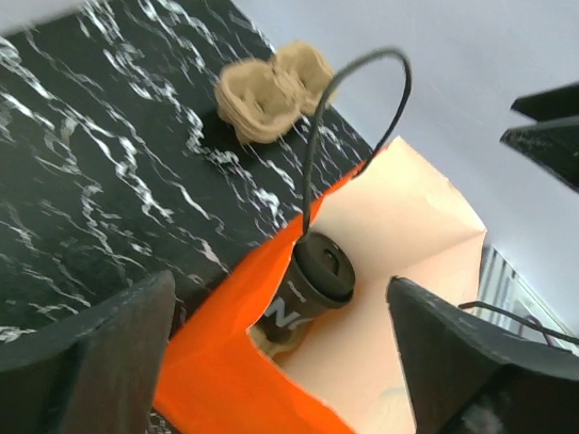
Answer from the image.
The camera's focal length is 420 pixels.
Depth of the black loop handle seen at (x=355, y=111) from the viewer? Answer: 80.8 centimetres.
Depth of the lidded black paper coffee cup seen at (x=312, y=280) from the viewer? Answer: 38.7 centimetres.
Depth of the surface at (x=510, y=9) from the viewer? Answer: 59.1 centimetres.
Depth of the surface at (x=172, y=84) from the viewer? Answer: 57.9 centimetres.
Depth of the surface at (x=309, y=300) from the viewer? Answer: 39.3 centimetres.
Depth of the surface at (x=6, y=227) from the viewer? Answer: 39.9 centimetres.
